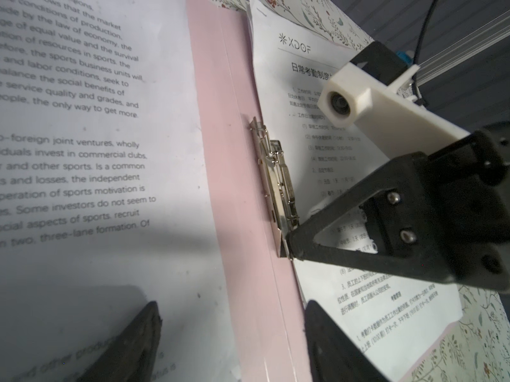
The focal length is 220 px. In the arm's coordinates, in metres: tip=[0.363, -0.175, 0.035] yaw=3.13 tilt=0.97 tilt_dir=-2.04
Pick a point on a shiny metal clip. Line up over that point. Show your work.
Shiny metal clip: at (275, 178)
Where the gripper would land: (207, 310)
Error right in the picture ~ 0.047 m
Error up in the picture ~ 0.078 m
Picture right, in the arm's axes = (cos(yaw), sin(yaw)) = (cos(3.13), sin(3.13)) = (-1.000, 0.012)
Picture up, in the arm's axes = (-sin(yaw), cos(yaw)) = (-0.012, -1.000)
Move = error right * picture right + error up * picture up = 0.047 * (-1.000, 0.012) + 0.078 * (-0.012, -1.000) = (-0.048, -0.077) m
New position = tip + move = (0.363, -0.175) + (-0.048, -0.077) = (0.315, -0.252) m
Length of the move = sqrt((-0.048)**2 + (-0.077)**2) = 0.091 m
Lined up already (within 0.02 m)? 0.091 >= 0.02, so no
